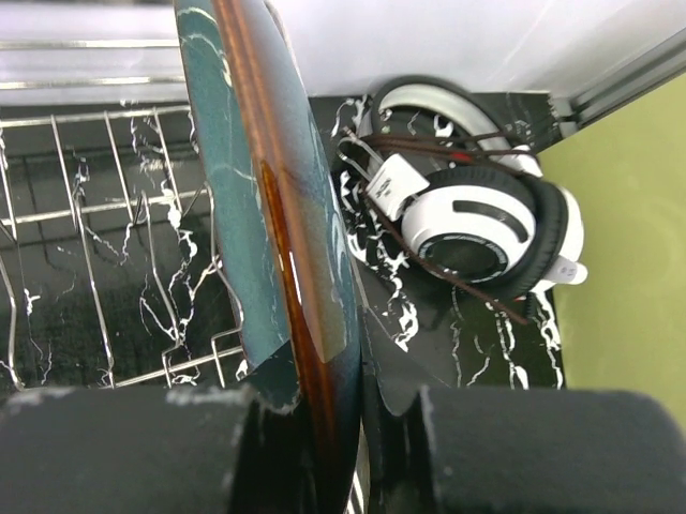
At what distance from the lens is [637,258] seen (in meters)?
0.339

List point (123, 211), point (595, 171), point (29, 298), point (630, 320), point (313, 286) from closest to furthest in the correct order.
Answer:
point (313, 286) < point (29, 298) < point (123, 211) < point (630, 320) < point (595, 171)

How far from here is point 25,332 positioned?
0.829 ft

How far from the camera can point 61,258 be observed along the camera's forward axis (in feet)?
0.877

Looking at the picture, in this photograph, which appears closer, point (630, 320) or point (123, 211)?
point (123, 211)

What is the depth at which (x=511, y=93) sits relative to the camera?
44.9cm

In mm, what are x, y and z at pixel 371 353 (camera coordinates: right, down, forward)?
(6, 22, 100)

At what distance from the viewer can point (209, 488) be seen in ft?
0.110

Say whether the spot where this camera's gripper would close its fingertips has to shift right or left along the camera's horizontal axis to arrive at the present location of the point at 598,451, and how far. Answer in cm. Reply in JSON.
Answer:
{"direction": "right", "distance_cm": 2.0}

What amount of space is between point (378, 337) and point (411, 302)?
24.7cm

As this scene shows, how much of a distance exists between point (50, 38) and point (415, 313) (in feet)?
0.995

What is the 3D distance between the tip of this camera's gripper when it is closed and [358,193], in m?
0.221

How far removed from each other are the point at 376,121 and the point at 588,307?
0.255 metres

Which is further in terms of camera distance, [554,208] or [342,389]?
[554,208]

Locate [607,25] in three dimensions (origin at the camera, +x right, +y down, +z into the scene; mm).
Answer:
(225, -205, 359)

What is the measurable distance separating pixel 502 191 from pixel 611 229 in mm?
142

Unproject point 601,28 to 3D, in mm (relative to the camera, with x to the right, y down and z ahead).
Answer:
(223, -204, 363)

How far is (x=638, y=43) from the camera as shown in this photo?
405mm

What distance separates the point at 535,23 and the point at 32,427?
402 millimetres

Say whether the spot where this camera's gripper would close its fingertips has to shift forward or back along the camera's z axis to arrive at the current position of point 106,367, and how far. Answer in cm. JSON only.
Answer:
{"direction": "forward", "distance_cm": 11.5}

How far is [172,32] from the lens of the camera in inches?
9.64

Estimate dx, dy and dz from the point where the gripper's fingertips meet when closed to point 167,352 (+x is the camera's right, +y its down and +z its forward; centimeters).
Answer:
(-11.8, 4.2, 12.9)

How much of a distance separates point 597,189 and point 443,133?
5.79 inches

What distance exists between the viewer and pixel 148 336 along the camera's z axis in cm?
27.7

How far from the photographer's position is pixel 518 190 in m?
0.296

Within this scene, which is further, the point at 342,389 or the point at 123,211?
the point at 123,211

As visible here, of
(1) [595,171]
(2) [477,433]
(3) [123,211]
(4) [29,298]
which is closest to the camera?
(2) [477,433]
